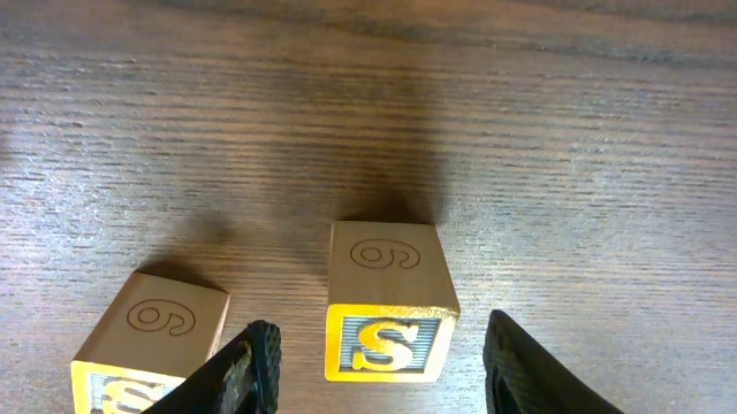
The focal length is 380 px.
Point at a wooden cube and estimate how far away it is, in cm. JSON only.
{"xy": [393, 300], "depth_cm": 8.9}
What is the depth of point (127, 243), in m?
0.109
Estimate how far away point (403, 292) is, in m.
0.091
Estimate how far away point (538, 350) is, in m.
0.076
